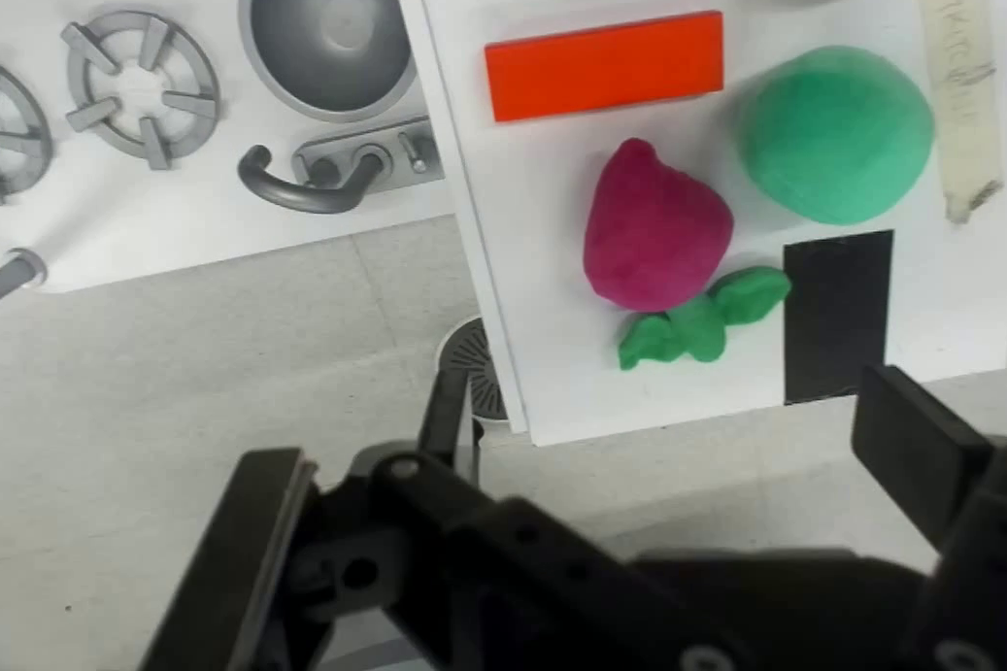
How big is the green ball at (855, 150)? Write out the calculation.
Actual size ≈ 6.5 cm
Edge pixels: (767, 79), (907, 191)
Size in pixels = √((907 - 767)² + (191 - 79)²) = 179 px
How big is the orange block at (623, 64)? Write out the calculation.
Actual size ≈ 9.1 cm
Edge pixels: (489, 84), (723, 50)
Size in pixels = √((723 - 489)² + (84 - 50)²) = 236 px
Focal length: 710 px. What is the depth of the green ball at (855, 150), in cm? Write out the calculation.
Depth = focal length × actual size / size in pixels = 710 × 6.5 / 179 = 25.8 cm
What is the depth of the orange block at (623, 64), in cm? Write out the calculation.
Depth = focal length × actual size / size in pixels = 710 × 9.1 / 236 = 27.4 cm
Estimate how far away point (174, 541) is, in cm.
150.7
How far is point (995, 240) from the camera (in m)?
0.322
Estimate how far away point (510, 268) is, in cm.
32.5
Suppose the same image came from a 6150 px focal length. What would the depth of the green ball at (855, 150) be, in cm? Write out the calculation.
Depth = focal length × actual size / size in pixels = 6150 × 6.5 / 179 = 223.3 cm
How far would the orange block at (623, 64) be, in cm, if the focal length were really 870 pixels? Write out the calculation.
Depth = focal length × actual size / size in pixels = 870 × 9.1 / 236 = 33.5 cm
